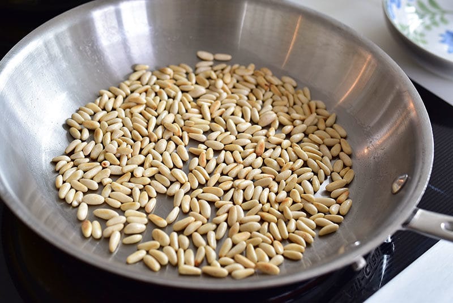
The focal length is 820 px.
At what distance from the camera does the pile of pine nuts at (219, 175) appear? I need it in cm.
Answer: Maybe 48.4 cm.
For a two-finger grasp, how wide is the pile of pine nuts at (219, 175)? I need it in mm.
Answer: That'd be about 180 mm.
